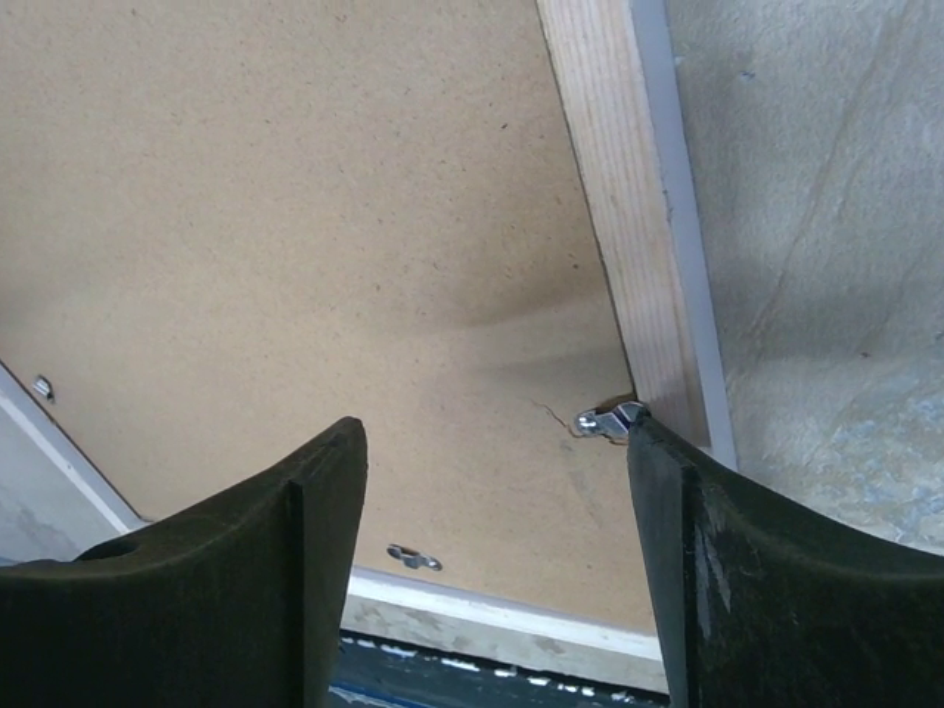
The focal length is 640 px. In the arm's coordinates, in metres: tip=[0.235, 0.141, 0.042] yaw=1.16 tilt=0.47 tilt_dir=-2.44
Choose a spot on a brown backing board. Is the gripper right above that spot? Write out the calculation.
Brown backing board: pixel (233, 205)
Where the gripper would land: (529, 381)
Error right in the picture ≈ -0.085 m
Error up in the picture ≈ 0.032 m
Picture right, in the arm's axes = (cos(yaw), sin(yaw)) = (cos(1.16), sin(1.16)) = (0.399, 0.917)
Picture up, in the arm's axes = (-sin(yaw), cos(yaw)) = (-0.917, 0.399)
Move = error right × picture right + error up × picture up = -0.085 × (0.399, 0.917) + 0.032 × (-0.917, 0.399) = (-0.063, -0.065) m
New position = tip + move = (0.235, 0.141) + (-0.063, -0.065) = (0.172, 0.076) m
Distance to move = √((-0.063)² + (-0.065)²) = 0.091 m
Lined up (within 0.02 m)? 0.091 ≥ 0.02, so no
